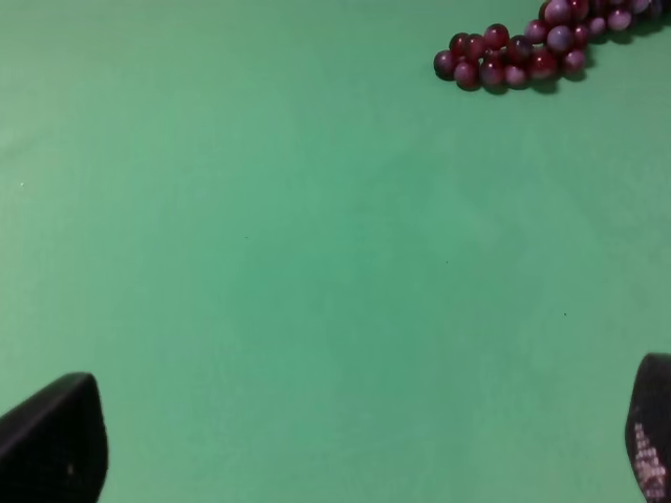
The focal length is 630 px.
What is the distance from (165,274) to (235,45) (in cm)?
21.0

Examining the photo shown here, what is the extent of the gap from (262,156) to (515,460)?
0.835ft

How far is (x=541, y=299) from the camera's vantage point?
0.393m

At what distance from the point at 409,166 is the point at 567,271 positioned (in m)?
0.127

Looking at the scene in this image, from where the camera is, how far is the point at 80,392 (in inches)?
3.93

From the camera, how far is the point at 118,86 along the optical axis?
0.476 metres

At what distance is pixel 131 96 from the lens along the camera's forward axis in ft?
1.545

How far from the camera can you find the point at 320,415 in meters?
0.350

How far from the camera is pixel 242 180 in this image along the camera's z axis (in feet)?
1.425

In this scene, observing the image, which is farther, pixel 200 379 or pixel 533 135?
pixel 533 135

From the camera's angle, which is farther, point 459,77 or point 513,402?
point 459,77

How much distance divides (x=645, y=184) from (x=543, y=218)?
8.1 cm

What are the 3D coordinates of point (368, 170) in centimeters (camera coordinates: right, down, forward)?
(1.9, -6.0, 44.3)

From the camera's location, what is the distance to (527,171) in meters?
0.447

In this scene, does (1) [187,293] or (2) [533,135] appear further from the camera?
(2) [533,135]

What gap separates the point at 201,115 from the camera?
464 millimetres

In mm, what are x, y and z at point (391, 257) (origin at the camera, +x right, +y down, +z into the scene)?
(32, 1, 406)

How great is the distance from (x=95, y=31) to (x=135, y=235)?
201mm

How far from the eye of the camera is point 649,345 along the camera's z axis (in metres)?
0.379

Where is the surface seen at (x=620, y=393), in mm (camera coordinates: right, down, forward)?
(157, 78, 362)

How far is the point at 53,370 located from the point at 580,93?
0.412 m
